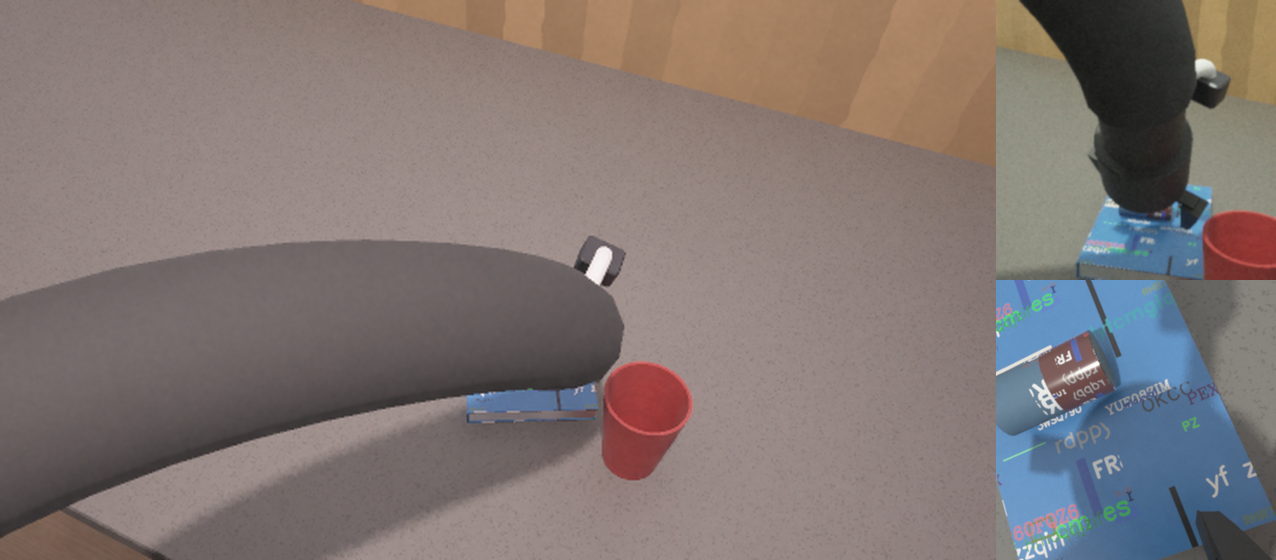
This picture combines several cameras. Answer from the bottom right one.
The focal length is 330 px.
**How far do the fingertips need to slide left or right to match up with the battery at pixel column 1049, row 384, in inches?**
left: 0.8

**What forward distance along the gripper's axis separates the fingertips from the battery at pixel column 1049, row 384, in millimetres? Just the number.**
58

